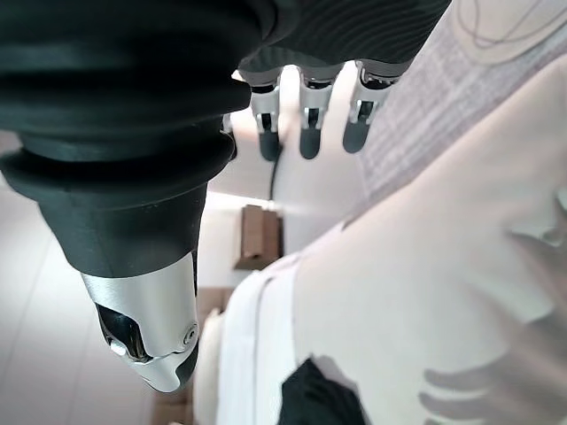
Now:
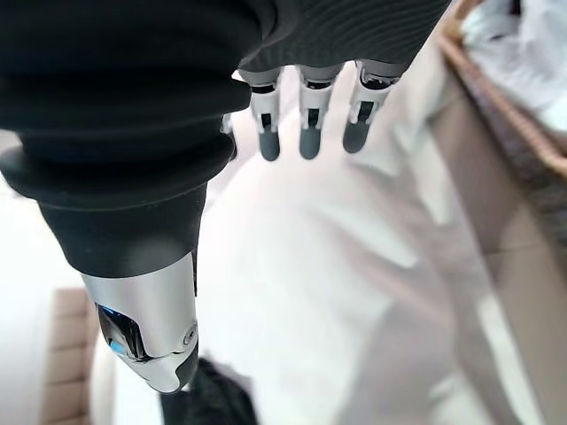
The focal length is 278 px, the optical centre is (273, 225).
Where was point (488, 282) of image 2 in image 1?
out of view
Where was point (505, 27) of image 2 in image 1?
out of view
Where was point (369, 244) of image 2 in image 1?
[520, 319]
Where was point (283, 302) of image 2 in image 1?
[420, 361]
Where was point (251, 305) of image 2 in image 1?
[381, 355]
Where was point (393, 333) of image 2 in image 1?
[544, 413]
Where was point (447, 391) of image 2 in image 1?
out of view
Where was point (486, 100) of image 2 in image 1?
out of view
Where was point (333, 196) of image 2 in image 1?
[477, 265]
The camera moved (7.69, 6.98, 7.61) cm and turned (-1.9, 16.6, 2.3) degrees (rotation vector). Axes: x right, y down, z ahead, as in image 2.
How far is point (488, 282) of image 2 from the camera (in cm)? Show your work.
Same point in image 1: out of view, so can't triangulate
Depth ≈ 33.5 cm
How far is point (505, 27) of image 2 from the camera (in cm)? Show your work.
Same point in image 1: out of view, so can't triangulate
Depth ≈ 37.3 cm
